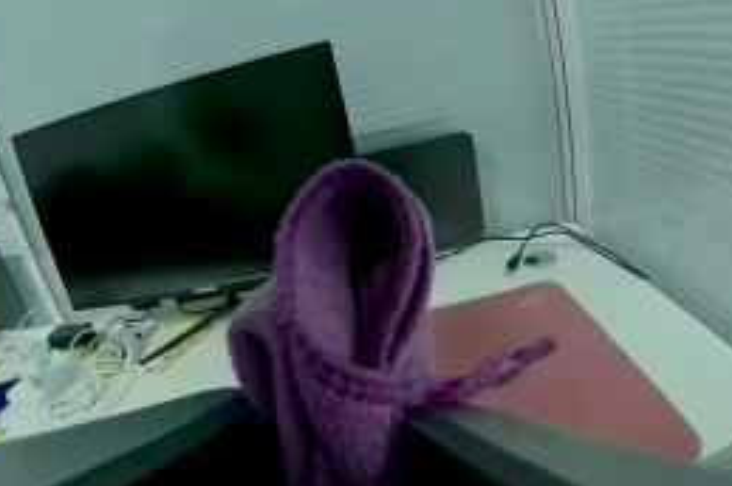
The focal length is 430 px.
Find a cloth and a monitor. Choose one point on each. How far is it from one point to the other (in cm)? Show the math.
Cloth: pixel (340, 320), depth ≈ 8.9 cm
Monitor: pixel (182, 170), depth ≈ 68.7 cm
Offset across the image ≈ 24.4 cm
Depth offset = 68.7 − 8.9 = 59.8 cm
Straight-line distance = √(offset across the image² + depth offset²) = √(24.4² + 59.8²) = 64.6 cm
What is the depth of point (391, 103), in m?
0.837
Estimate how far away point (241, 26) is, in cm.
79.7
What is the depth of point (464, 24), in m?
0.788
